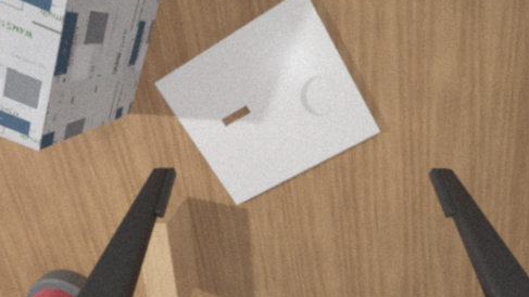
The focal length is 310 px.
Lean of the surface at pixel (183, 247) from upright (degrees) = 0
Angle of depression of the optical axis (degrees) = 69
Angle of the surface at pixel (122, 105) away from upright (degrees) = 0
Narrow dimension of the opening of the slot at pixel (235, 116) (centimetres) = 0.9
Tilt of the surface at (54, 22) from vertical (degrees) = 90
